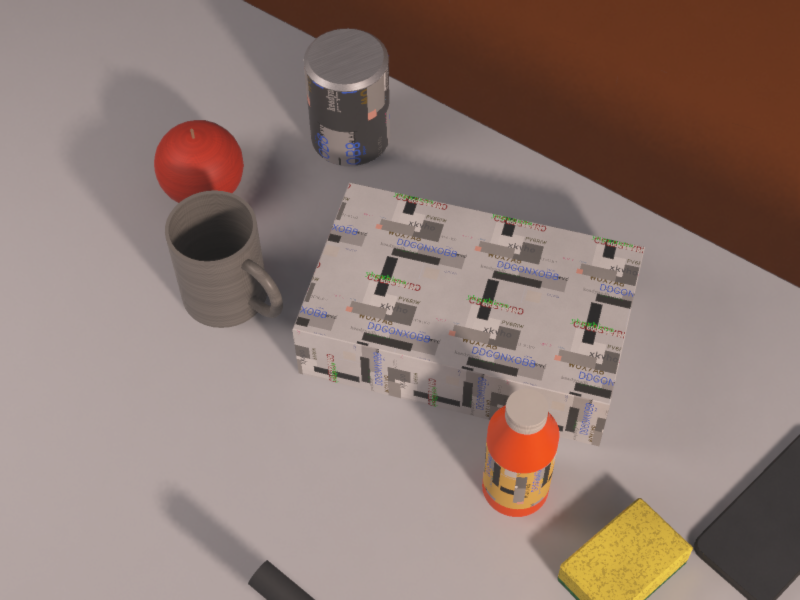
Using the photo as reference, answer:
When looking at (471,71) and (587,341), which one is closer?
(587,341)

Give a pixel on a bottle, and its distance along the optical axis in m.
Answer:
(520,454), 0.949 m

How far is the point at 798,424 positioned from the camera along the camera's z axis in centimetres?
107.1

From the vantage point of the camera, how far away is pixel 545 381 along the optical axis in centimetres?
101.4

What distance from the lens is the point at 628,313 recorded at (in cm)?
104.8

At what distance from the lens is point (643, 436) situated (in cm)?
106.6

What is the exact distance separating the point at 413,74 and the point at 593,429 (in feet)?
4.869

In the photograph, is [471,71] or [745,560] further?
[471,71]

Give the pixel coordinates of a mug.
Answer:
[229, 278]

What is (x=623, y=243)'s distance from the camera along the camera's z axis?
1.085 meters

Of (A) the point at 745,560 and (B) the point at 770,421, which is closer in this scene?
(A) the point at 745,560

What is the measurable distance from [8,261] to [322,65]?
326 mm

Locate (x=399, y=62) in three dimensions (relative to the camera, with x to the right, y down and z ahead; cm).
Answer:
(-0.1, -43.9, 244.3)

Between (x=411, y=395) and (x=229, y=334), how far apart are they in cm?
16.8

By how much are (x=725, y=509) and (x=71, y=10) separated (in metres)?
0.804

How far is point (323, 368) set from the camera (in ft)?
3.547

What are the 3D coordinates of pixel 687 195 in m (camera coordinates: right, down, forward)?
(0.493, -0.179, 2.267)

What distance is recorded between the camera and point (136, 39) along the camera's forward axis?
131.4 centimetres

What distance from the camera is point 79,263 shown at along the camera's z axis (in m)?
1.165
